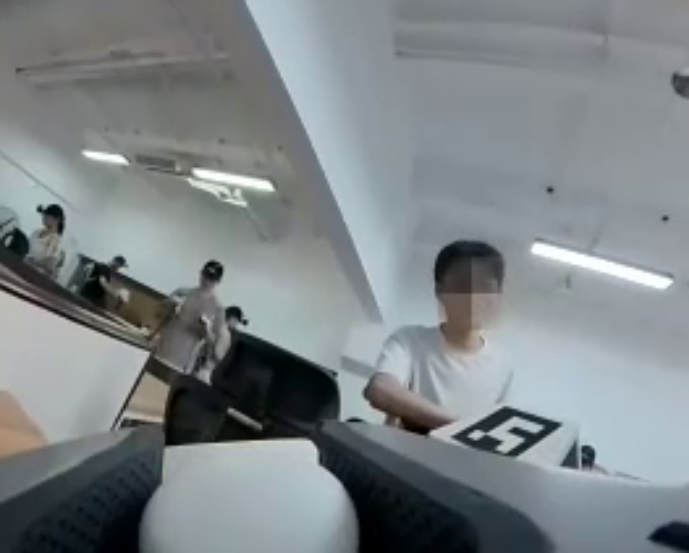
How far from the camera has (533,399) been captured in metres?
4.21

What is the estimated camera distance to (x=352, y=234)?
9.049ft

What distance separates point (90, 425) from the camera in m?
1.02

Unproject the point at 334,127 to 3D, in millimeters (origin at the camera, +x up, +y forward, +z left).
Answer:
(799, 2066, 34)

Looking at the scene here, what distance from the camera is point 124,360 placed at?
3.579 feet

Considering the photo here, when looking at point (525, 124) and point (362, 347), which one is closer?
point (525, 124)

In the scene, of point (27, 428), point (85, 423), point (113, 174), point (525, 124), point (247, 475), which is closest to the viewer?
point (247, 475)

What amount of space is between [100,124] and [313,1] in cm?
521.8

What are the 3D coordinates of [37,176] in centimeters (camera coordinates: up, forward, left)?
(156.9, 498.8, 485.8)

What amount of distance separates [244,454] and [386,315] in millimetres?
4490

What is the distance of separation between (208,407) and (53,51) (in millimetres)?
5508

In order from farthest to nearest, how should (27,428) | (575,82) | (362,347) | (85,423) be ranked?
(362,347) > (575,82) > (85,423) > (27,428)

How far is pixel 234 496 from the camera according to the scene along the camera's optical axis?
0.293 feet

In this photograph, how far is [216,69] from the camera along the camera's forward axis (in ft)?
11.11

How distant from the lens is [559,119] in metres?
2.82

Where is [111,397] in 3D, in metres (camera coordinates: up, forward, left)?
(-0.397, 1.076, 0.701)

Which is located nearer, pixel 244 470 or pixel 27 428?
pixel 244 470

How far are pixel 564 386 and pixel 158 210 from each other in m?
5.57

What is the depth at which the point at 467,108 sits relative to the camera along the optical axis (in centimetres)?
304.7

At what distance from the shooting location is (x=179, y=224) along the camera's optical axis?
17.003 feet

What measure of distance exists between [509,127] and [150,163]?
4412 mm

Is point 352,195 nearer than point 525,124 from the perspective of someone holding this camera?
Yes

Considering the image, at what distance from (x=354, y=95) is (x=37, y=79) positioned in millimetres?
5234
